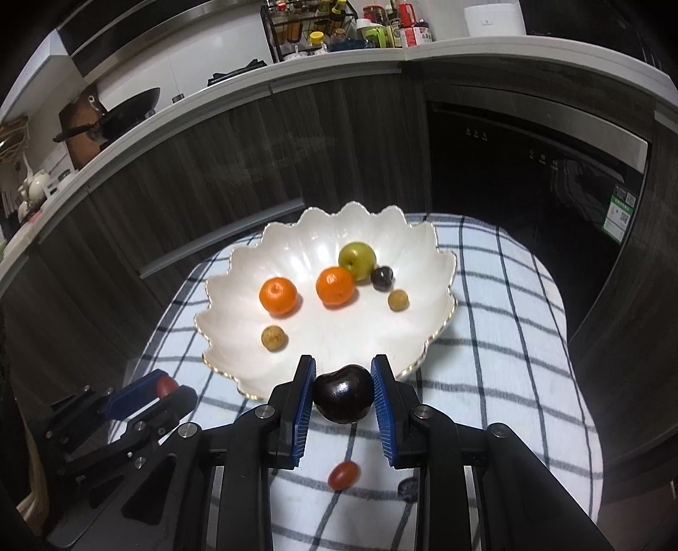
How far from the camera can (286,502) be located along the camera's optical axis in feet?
0.542

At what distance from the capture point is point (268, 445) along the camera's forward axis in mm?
66

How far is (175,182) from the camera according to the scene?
53.8 centimetres

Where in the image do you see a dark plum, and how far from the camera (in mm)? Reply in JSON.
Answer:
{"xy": [344, 394], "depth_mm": 102}

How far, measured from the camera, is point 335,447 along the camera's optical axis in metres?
0.200

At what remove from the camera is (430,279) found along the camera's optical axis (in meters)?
0.270

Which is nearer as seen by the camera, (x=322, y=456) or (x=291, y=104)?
(x=322, y=456)

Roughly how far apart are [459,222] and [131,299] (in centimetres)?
98.2

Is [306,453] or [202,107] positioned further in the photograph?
[202,107]

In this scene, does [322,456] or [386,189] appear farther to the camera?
[386,189]

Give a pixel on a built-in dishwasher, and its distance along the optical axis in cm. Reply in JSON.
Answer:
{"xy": [529, 169], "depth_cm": 36.3}

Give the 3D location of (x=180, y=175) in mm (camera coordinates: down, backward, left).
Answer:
(-304, -534, 422)

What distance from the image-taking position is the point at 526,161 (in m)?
0.359

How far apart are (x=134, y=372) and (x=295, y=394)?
36.2 cm

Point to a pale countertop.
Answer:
[339, 59]

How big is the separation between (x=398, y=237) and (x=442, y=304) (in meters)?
0.129

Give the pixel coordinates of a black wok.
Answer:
(126, 110)

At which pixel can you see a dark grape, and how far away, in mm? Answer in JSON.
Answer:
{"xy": [409, 487], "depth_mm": 152}

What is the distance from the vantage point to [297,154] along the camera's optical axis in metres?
0.612

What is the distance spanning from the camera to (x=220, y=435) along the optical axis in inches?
2.64

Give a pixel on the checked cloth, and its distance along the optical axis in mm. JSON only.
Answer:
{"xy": [508, 339], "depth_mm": 230}

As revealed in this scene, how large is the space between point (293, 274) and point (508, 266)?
0.975ft

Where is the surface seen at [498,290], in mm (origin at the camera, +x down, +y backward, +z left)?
(-3, -277, -190)
